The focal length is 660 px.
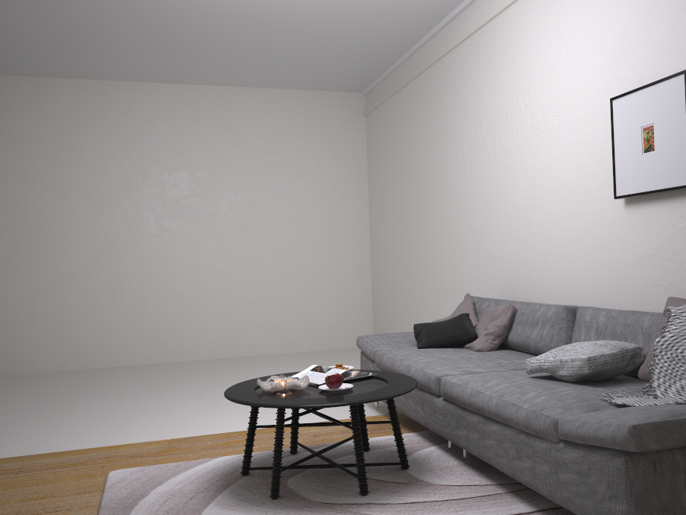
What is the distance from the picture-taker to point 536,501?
272 cm

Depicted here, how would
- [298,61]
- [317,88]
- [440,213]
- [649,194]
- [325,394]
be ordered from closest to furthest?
[325,394], [649,194], [440,213], [298,61], [317,88]

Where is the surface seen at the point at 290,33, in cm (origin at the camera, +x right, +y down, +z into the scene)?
(-49, -209, 619)

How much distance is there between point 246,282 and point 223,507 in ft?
17.0

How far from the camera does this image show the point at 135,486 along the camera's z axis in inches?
126

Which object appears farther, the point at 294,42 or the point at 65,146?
the point at 65,146

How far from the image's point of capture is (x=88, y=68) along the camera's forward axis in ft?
23.4

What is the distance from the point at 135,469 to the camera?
3.48 meters

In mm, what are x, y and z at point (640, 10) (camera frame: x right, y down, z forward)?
(1621, -1347, 3510)

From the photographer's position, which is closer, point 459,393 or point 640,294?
point 459,393

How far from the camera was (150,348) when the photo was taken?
7643 millimetres

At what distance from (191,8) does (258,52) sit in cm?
123

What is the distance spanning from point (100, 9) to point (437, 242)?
354 centimetres

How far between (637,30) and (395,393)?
2385 millimetres

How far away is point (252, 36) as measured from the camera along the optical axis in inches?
245

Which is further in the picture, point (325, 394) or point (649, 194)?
point (649, 194)

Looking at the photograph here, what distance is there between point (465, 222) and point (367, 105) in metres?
3.13

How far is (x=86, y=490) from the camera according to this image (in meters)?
3.23

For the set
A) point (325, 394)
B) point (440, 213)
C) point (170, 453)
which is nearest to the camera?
point (325, 394)

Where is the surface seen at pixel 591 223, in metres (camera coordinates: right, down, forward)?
(1.53, -0.21, 3.98)

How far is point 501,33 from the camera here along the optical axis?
4.97 metres

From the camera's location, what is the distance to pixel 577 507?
7.51ft

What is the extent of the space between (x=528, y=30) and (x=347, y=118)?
3.91 m
